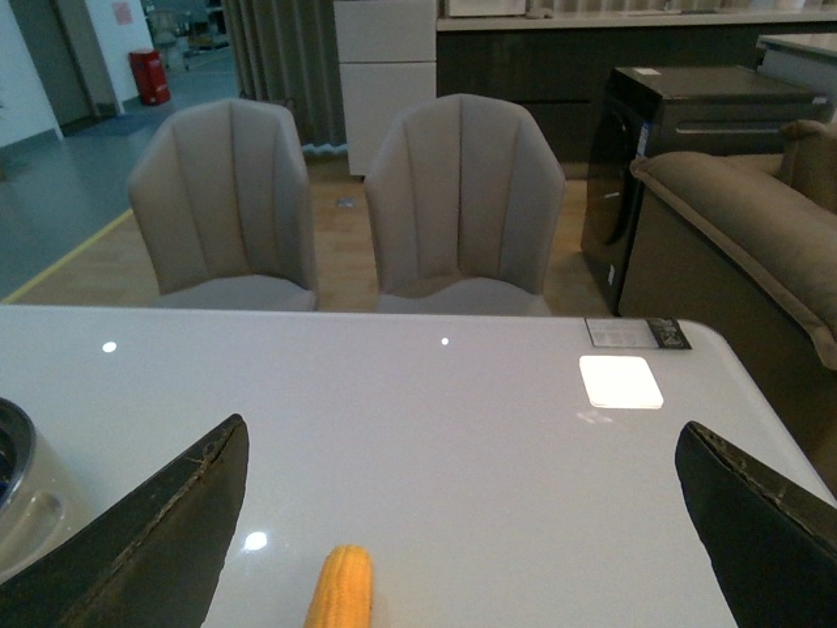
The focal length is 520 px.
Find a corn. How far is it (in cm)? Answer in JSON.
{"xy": [340, 588], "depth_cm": 36.9}
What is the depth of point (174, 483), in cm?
7.8
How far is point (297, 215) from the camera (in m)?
1.151
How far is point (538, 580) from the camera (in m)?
0.435
